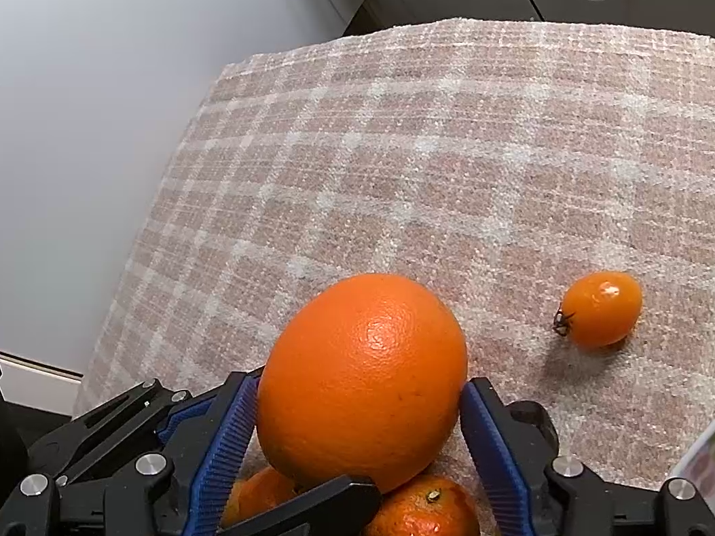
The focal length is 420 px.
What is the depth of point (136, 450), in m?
0.138
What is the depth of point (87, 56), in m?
0.280
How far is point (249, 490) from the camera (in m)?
0.145
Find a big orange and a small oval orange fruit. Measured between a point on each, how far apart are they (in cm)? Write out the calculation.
Big orange: at (364, 376), depth ≈ 10.7 cm
Small oval orange fruit: at (424, 530), depth ≈ 10.8 cm
Offset across the image ≈ 5.3 cm
Depth offset = 10.8 − 10.7 = 0.1 cm
Total distance = √(offset across the image² + depth offset²) = √(5.3² + 0.1²) = 5.3 cm
